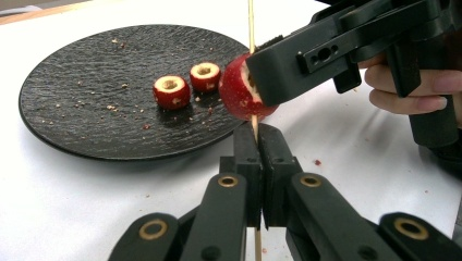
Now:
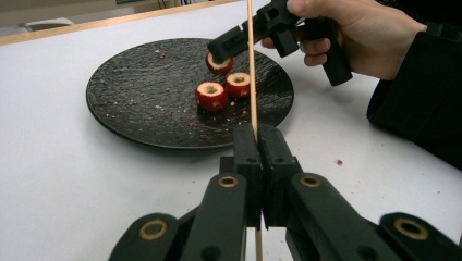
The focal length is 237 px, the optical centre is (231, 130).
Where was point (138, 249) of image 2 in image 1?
on the gripper
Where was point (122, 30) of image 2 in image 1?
[80, 18]
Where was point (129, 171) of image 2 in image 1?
[71, 187]
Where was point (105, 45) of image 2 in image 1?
[58, 35]
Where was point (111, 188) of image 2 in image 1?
[47, 210]
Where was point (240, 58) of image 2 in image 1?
[209, 45]
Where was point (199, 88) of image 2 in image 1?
[157, 83]
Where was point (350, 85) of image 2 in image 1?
hidden
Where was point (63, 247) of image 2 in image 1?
out of view
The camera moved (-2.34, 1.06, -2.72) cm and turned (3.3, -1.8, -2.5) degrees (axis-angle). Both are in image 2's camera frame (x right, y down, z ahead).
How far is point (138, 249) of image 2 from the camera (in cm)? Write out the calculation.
In image 1: it moves with the camera, so can't triangulate
Estimated depth ≈ 5.1 cm
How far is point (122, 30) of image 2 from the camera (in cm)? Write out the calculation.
In image 1: (80, 18)
Lens distortion: small
With the camera's turn undone = (80, 18) rotated by (-3.3, 1.8, 2.5) degrees = (98, 30)
Disparity in x = 98 − 122 = -24 px
Pixels from centre = 98 − 231 = -133 px
Depth = (focal length × move right − pixels from centre × move ahead) ÷ disparity = (237 × (-2.34) − (-133) × (-2.72)) ÷ (-24) = (-554.58 − 361.76) ÷ (-24) = -916.34 ÷ (-24) = 38.2 cm
